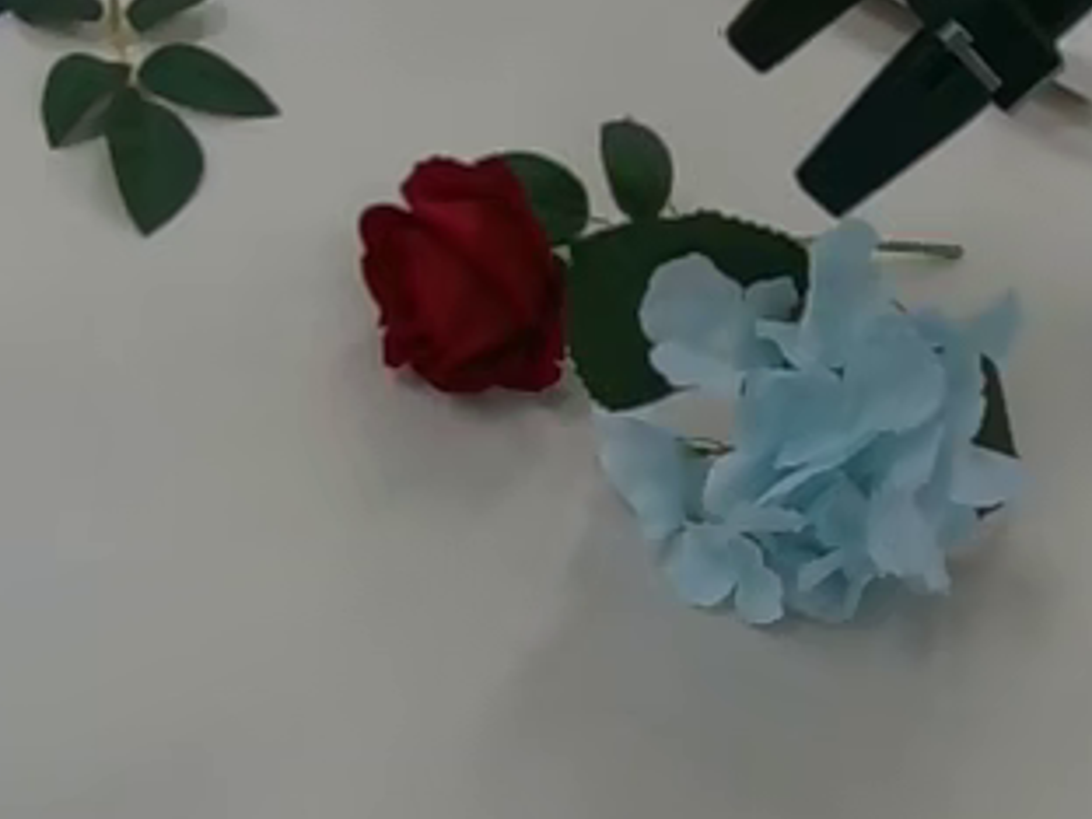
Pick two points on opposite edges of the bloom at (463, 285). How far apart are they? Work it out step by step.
Real size: about 8.6 cm
Opposite edges: (456, 161), (469, 392)
Apparent size = sqrt((469 - 456)^2 + (392 - 161)^2) = 231 px
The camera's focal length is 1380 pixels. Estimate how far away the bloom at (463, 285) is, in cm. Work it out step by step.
Distance = focal length * real size / apparent size = 1380 * 8.6 / 231 = 51.4 cm
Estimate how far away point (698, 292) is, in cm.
43.2
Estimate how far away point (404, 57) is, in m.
0.650
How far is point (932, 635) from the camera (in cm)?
52.3
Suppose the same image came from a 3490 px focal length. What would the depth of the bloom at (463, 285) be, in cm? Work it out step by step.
Distance = focal length * real size / apparent size = 3490 * 8.6 / 231 = 129.9 cm
